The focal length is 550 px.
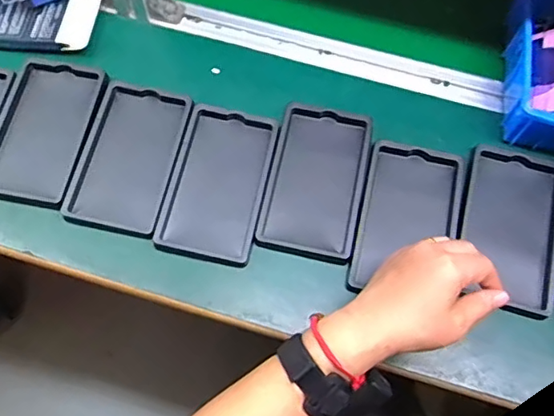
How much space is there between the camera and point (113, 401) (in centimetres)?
118.0

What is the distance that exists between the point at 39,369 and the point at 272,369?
3.053ft

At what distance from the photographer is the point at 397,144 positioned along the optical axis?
56.6 cm

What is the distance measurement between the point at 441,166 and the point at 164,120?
0.292m

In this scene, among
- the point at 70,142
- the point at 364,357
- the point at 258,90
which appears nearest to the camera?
the point at 364,357

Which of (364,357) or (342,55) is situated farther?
(342,55)

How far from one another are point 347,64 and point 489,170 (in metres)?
0.197

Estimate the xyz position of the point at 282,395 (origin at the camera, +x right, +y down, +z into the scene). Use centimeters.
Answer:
(0.4, 13.7, 40.4)

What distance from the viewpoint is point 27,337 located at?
1161mm

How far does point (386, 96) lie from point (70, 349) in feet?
2.985

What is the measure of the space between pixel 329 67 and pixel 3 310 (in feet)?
2.962

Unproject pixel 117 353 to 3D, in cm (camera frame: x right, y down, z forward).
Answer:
(-34.7, 31.6, 118.5)

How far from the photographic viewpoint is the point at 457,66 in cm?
63.9

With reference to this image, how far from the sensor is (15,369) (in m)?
1.153

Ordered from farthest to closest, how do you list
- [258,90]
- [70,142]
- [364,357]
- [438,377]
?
[258,90], [70,142], [438,377], [364,357]

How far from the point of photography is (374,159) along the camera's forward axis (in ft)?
1.879

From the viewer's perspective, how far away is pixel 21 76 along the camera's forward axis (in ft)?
1.909

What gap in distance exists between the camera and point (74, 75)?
1.926 feet

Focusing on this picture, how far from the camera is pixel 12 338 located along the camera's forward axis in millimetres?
1154

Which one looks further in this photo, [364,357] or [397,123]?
[397,123]

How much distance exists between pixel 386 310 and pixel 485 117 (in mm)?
297

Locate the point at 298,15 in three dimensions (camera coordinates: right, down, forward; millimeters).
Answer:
(25, -224, 643)
